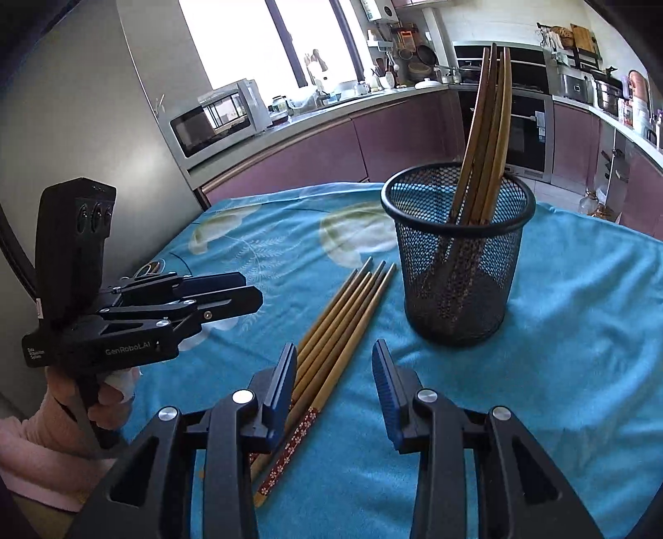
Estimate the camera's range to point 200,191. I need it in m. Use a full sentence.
From where the picture was taken, point 200,191 is about 0.642 metres away.
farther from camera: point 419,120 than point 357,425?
Yep
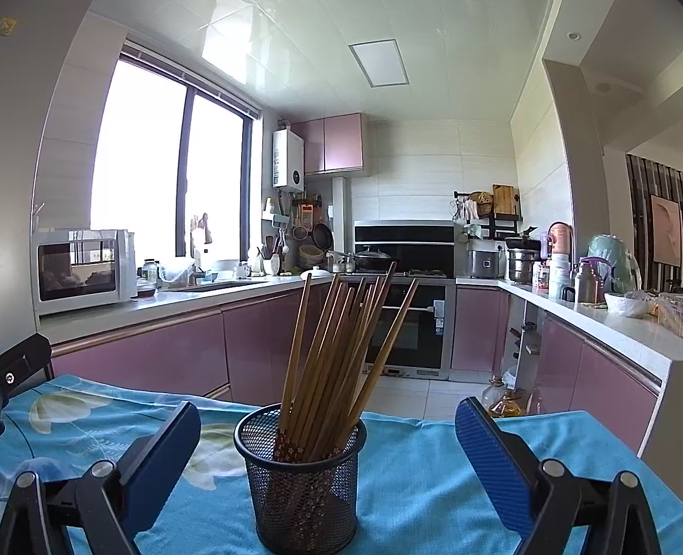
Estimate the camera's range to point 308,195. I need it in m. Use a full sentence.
From where the picture was taken, point 308,195 is about 3.056 metres away.
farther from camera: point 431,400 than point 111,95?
Yep
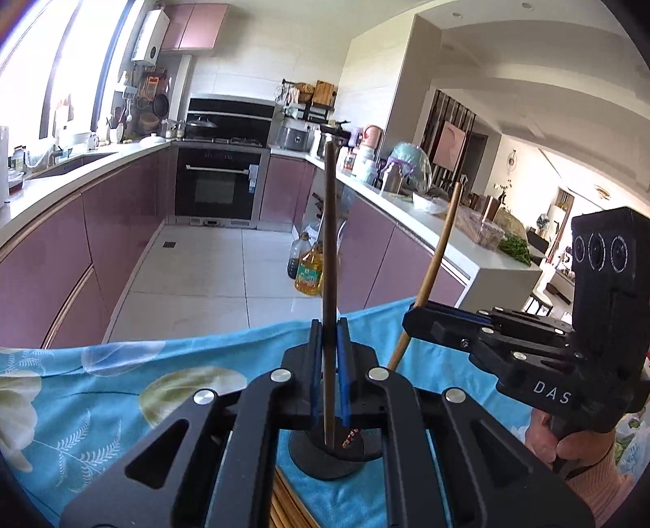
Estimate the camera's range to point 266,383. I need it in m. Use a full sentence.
From where the picture was taken, point 266,383 is about 0.074 metres away.
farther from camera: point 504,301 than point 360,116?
Nope
